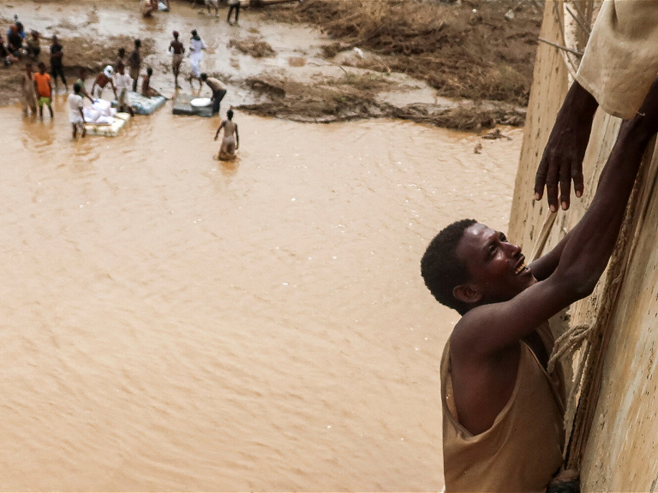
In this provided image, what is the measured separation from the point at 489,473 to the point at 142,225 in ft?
27.8

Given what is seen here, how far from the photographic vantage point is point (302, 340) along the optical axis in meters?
7.51

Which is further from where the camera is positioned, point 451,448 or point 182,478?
point 182,478

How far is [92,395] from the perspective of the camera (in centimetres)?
621

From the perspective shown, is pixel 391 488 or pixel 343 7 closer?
pixel 391 488

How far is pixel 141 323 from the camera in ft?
24.8

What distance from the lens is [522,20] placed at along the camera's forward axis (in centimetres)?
1980

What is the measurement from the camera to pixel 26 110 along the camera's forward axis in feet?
44.4

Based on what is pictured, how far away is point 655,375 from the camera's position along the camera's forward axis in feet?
4.53

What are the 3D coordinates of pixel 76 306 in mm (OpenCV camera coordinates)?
(-2735, 655, 7821)

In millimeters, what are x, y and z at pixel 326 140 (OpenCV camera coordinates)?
(-40, -1982, 13523)

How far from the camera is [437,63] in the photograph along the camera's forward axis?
17441 millimetres

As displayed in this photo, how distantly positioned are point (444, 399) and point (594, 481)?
511 millimetres

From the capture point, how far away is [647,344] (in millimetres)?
1462

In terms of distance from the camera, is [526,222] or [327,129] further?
[327,129]

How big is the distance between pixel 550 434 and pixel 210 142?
38.0 ft

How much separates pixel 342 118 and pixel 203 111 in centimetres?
276

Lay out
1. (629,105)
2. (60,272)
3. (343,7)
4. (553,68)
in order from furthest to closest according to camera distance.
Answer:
(343,7)
(60,272)
(553,68)
(629,105)

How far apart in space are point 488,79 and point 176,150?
7.39 meters

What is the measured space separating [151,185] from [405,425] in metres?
6.61

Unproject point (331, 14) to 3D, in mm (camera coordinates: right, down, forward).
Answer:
(60, -6597, 20547)

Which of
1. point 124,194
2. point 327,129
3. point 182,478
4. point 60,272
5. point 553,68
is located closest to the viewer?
point 553,68

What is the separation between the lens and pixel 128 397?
6.24 meters
